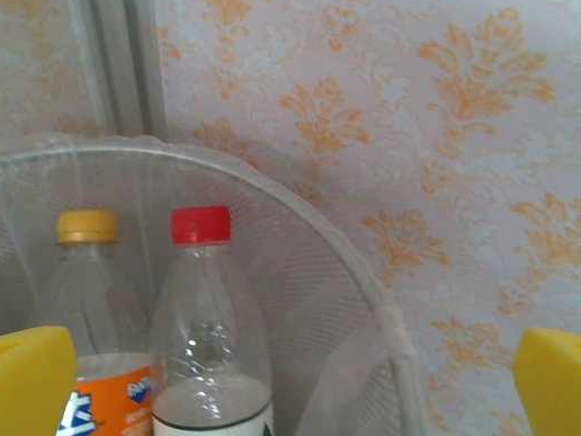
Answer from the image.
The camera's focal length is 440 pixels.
Question: To help a person at the camera spot the orange bottle at (x=97, y=297), should I tell them it's left or right of the red-capped bottle at (x=209, y=341)?
Answer: left

Question: Suppose the red-capped bottle at (x=209, y=341) and the orange bottle at (x=97, y=297) swapped spots. In the image, which side of the orange bottle at (x=97, y=297) would the red-capped bottle at (x=209, y=341) then be on: left or right?
Answer: left

